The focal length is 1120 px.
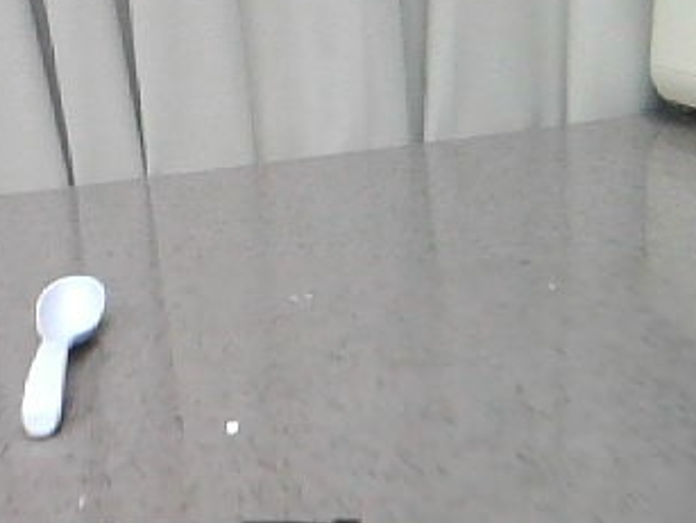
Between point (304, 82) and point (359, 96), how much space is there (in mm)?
47

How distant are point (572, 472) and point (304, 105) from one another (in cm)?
58.3

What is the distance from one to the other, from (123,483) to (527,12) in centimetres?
65.7

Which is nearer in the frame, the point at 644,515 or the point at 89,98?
the point at 644,515

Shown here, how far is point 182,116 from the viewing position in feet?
2.989

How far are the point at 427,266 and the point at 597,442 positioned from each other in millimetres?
230

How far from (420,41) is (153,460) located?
595 millimetres

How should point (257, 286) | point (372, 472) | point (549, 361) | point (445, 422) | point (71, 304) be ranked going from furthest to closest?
point (257, 286), point (71, 304), point (549, 361), point (445, 422), point (372, 472)

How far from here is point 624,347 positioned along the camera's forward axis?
521 mm

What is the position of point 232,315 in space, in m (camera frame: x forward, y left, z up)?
(0.592, 0.061, -0.029)

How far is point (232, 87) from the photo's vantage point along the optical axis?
3.010 ft

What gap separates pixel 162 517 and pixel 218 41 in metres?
0.576

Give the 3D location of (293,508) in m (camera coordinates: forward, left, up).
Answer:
(0.399, 0.019, -0.089)

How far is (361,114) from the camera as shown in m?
0.947

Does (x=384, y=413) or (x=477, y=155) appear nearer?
(x=384, y=413)

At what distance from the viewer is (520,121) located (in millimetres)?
984

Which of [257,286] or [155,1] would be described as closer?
[257,286]

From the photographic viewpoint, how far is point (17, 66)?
866 mm

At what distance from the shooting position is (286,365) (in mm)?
522

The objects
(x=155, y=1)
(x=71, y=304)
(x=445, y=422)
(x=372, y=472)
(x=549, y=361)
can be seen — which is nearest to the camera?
(x=372, y=472)

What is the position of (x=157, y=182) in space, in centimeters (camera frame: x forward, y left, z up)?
(90.0, 15.4, 6.5)

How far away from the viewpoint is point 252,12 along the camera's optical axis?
925 millimetres

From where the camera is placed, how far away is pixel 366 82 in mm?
940
